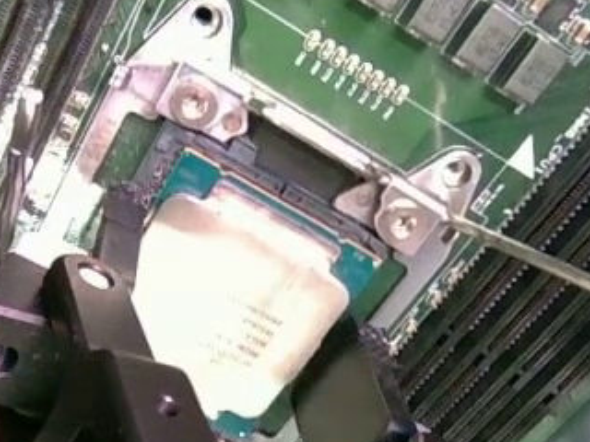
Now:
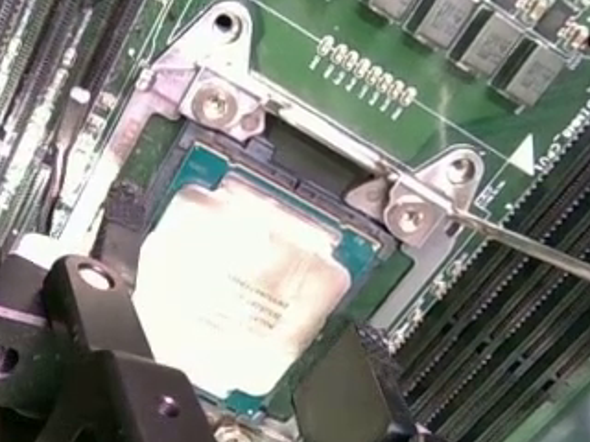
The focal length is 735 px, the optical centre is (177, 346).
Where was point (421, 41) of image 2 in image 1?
[414, 35]
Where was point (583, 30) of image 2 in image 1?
[587, 24]
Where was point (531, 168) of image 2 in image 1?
[532, 171]
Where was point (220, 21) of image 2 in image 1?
[199, 13]
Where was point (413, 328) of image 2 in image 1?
[407, 339]
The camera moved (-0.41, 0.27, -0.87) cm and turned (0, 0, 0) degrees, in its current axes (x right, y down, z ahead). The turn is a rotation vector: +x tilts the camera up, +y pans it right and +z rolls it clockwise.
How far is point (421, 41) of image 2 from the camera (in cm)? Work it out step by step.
Match in image 1: (414, 35)
Lens distortion: small
Corrected for the turn = (414, 35) rotated by (0, 0, 0) degrees = (414, 35)
Shift in x = 414 − 421 = -7 px, too small to triangulate
Depth by eye ≈ 13.6 cm
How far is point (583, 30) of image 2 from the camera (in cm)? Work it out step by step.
Match in image 1: (587, 24)
Lens distortion: too large to triangulate
Depth by eye ≈ 13.5 cm
